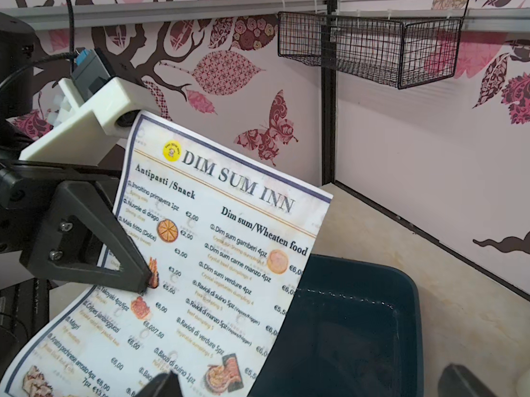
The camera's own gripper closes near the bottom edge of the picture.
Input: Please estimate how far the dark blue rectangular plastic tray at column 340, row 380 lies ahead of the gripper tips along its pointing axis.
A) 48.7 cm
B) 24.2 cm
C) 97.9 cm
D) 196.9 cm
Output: B
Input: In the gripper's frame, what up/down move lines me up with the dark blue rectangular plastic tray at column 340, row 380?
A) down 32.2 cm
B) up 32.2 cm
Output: A
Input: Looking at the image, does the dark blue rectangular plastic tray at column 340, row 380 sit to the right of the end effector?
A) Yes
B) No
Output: A
